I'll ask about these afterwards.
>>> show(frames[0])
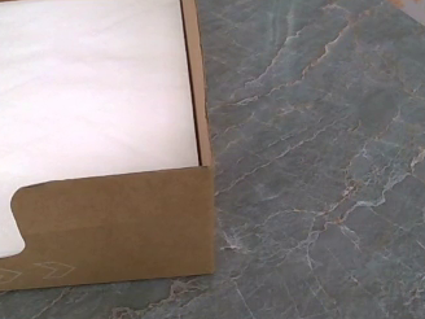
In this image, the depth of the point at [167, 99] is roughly 0.239 m.
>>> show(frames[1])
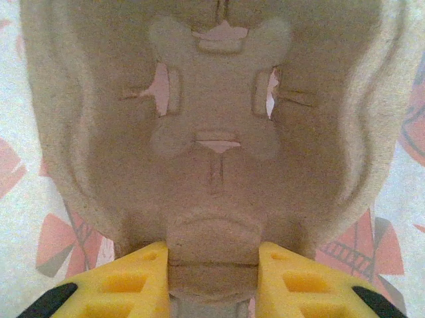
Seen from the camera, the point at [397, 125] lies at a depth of 0.076 m.
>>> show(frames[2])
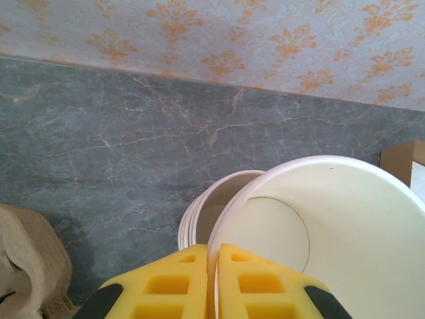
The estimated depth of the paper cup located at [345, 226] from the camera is 0.125 m.
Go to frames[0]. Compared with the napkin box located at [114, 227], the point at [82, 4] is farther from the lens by 0.144 m.
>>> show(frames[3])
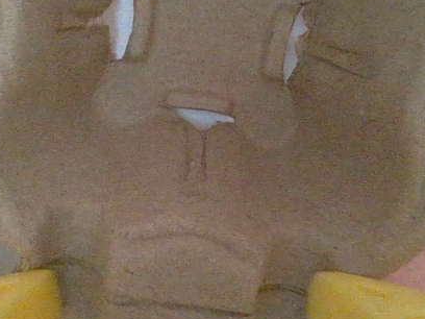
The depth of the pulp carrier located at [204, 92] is 0.109 m.
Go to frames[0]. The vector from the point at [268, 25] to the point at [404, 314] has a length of 0.192 m.
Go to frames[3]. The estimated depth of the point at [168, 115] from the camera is 0.105 m.
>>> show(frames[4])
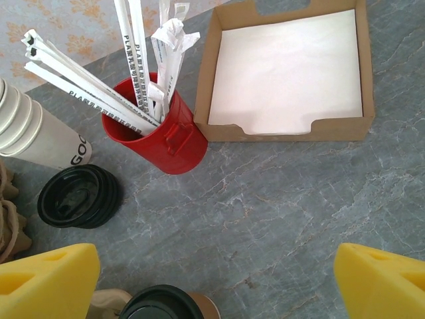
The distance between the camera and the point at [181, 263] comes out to 0.330 m.
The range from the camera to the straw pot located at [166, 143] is 0.296 m.
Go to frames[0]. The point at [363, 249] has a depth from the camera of 0.196 m.
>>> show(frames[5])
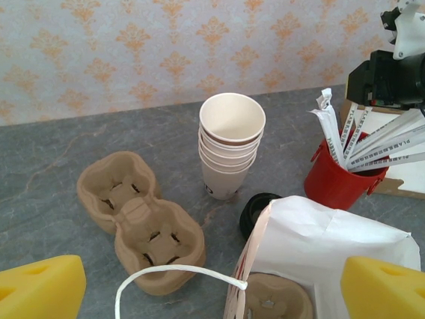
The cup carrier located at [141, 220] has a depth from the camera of 0.399 m.
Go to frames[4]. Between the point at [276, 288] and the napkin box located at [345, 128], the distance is 0.195 m.
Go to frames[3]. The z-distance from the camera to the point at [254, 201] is 0.084 m.
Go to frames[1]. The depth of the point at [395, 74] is 0.072 m.
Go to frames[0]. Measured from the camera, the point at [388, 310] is 0.178 m away.
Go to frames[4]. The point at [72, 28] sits 0.483 m from the camera.
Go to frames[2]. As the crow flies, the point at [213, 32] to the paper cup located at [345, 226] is 0.256 m.
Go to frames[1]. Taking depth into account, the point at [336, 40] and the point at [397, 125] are 0.032 m apart.
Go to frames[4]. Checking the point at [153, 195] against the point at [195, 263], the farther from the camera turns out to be the point at [153, 195].
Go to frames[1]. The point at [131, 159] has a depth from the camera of 0.100 m.
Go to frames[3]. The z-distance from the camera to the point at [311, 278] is 0.087 m.
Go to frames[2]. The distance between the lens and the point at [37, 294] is 0.184 m.
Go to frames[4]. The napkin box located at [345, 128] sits 0.291 m from the camera.
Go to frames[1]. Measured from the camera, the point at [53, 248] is 0.166 m away.
